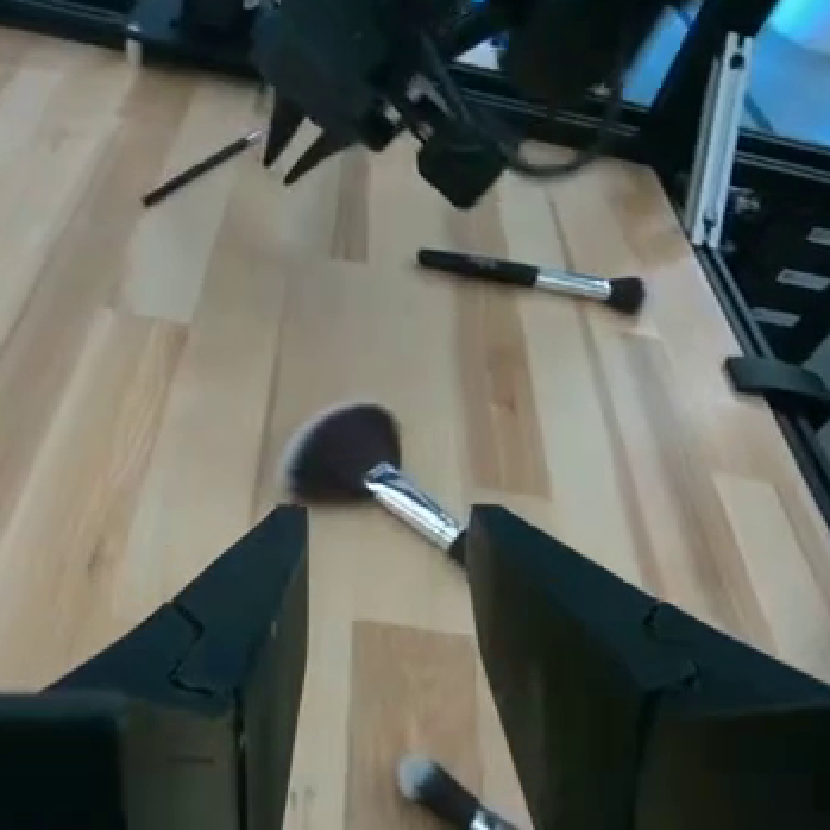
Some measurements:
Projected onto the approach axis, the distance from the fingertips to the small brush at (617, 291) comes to thirty-six centimetres.
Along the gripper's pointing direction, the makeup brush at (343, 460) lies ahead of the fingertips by twenty centimetres.
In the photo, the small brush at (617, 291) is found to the right of the gripper.
